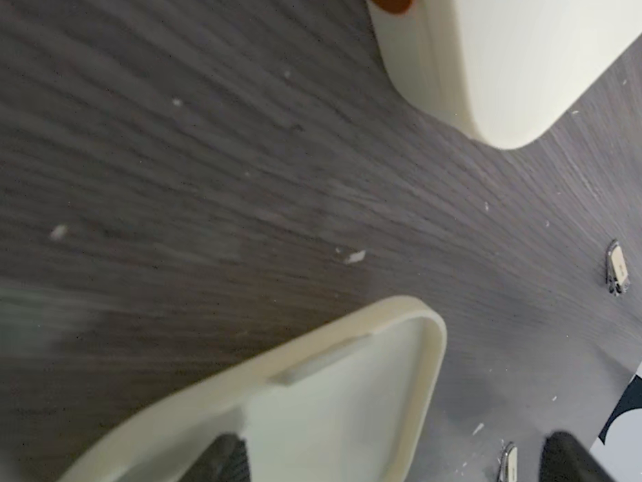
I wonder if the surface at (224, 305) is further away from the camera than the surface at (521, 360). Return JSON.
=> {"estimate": false}
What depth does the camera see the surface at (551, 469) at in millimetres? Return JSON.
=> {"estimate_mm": 89}
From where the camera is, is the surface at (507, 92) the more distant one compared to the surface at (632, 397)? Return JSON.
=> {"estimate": false}
